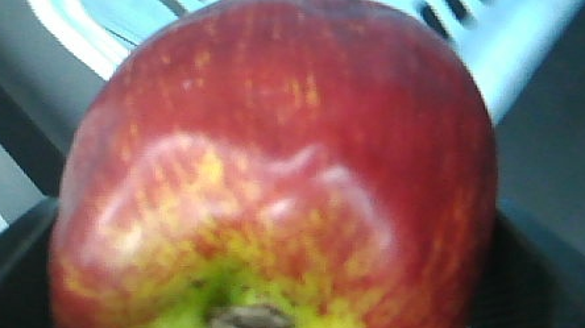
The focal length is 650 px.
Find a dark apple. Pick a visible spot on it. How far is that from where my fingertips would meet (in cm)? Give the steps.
Where the fingertips would meet: pixel (278, 245), depth ≈ 12.0 cm
Dark apple: pixel (272, 235), depth ≈ 9.1 cm
Forward = object depth - fingertip depth = 9.1 - 12.0 = -2.9 cm
Right of the fingertips ≈ -0.1 cm
Down from the fingertips ≈ -0.9 cm
Total distance = √(forward² + right² + down²) = √((-2.9)² + (-0.1)² + (-0.9)²) = 3.0 cm
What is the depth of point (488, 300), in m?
0.083
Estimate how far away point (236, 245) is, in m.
0.092
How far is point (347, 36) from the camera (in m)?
0.104
